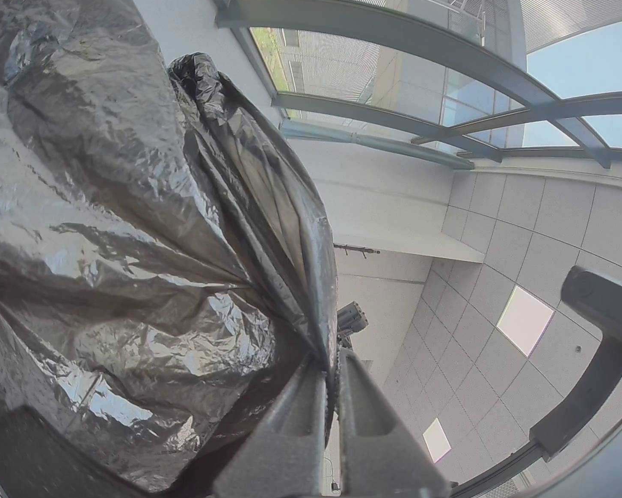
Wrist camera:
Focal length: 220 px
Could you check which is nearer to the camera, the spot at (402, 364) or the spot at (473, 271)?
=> The nearer one is the spot at (473, 271).
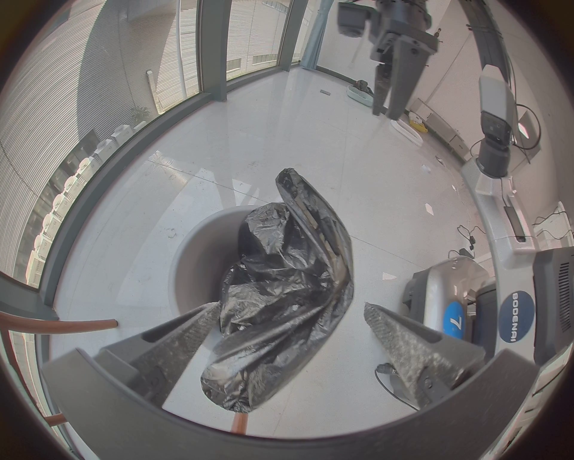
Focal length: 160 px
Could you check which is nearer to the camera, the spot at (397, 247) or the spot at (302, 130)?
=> The nearer one is the spot at (397, 247).
